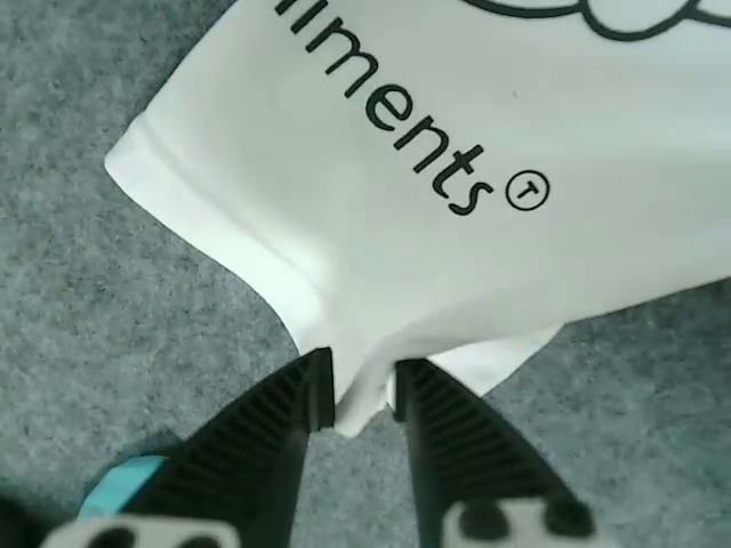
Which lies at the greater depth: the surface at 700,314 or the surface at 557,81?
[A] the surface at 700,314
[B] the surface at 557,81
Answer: A
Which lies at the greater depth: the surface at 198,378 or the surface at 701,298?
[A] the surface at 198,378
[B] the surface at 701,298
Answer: A
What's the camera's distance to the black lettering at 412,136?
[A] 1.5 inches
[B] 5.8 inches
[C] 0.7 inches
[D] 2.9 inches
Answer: B
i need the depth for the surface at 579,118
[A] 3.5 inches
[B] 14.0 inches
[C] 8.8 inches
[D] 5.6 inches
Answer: D
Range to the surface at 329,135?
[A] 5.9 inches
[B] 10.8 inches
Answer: A
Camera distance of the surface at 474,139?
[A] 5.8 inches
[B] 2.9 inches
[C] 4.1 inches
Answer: A
